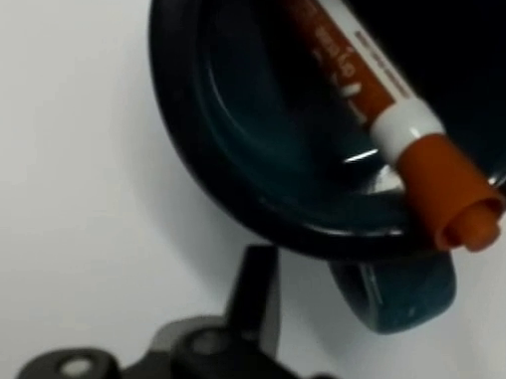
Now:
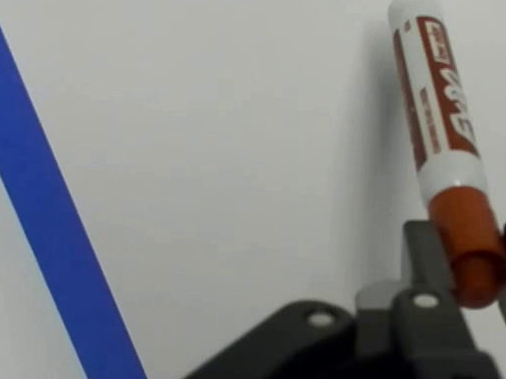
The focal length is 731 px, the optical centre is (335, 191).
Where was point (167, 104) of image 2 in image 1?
out of view
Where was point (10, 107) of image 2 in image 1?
out of view
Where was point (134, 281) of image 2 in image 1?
out of view
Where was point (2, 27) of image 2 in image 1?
out of view
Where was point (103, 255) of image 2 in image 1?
out of view
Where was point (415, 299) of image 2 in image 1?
on the gripper
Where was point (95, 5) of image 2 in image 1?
out of view
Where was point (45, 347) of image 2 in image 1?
out of view
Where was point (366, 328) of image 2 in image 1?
on the gripper
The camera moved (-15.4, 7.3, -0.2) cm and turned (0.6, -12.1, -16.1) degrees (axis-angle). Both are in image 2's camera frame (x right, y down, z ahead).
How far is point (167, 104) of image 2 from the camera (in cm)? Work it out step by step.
Match in image 1: out of view, so can't triangulate
Depth by eye ≈ 28.0 cm
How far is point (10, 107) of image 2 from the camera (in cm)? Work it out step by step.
Match in image 1: out of view, so can't triangulate
Depth by eye ≈ 28.4 cm
